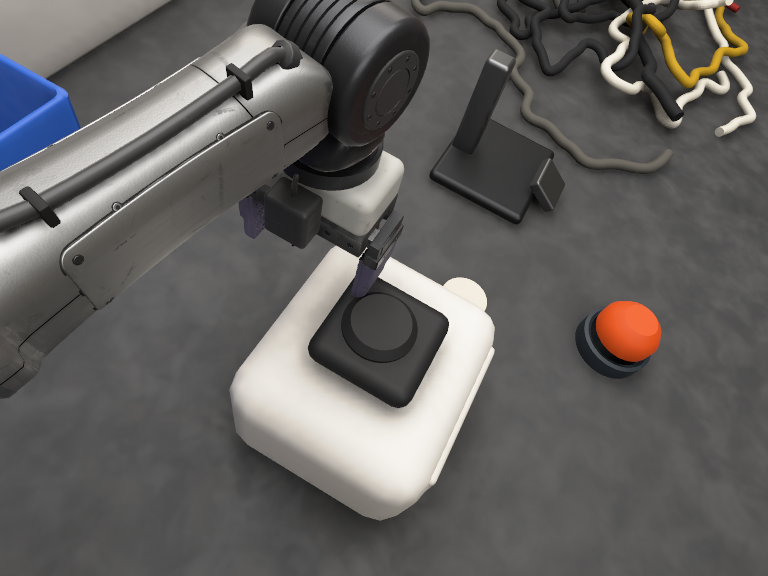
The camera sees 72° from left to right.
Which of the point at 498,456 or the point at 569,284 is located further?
the point at 569,284

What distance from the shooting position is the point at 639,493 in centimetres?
55.3

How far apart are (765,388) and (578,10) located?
0.731 meters

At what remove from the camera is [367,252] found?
368 mm

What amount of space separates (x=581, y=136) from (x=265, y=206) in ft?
2.170

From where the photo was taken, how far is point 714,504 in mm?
563

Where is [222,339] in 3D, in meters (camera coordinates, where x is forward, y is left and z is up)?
(0.552, 0.168, -0.054)

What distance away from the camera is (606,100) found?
2.948ft

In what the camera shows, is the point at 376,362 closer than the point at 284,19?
No

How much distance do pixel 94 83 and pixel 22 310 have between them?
0.637m

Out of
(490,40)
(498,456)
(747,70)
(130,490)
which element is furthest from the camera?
(747,70)

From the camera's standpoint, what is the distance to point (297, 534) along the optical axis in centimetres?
47.2

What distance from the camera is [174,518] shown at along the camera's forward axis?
46.0cm

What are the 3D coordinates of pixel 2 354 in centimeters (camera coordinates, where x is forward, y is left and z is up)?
(17.9, 12.9, -2.3)

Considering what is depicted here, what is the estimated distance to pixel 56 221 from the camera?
0.183 meters

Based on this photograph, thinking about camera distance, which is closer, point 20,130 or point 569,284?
point 20,130

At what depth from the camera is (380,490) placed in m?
0.393

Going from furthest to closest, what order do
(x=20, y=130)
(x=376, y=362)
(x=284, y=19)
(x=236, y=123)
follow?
1. (x=20, y=130)
2. (x=376, y=362)
3. (x=284, y=19)
4. (x=236, y=123)

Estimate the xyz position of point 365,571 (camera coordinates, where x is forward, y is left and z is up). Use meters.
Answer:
(0.468, 0.016, -0.251)

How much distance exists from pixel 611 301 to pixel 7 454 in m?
0.668

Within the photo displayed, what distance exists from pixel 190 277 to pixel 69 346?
133 millimetres

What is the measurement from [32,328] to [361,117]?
6.76 inches

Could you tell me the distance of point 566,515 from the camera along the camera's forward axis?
52.7 centimetres
